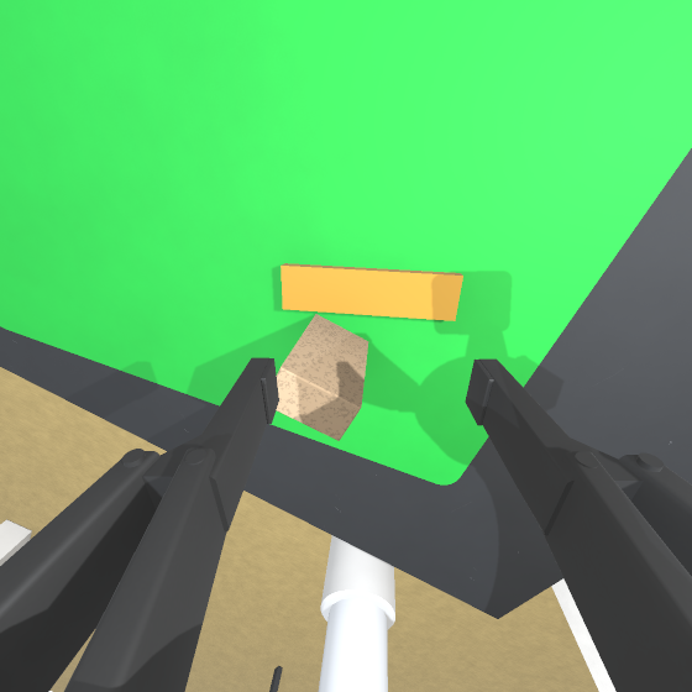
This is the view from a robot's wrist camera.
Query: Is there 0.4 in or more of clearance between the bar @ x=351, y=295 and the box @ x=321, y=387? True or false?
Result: false
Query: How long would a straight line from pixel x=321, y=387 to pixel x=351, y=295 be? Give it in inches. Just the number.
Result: 3.5
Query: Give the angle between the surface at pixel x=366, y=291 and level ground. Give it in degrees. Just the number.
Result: 0
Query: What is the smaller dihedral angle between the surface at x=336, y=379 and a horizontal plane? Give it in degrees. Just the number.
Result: 90
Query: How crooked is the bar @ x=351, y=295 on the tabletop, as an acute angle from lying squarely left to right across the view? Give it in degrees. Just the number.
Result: 2
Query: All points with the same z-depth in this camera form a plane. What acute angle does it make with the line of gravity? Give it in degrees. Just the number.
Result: 66
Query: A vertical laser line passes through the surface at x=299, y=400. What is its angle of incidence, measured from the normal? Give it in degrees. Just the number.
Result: 0
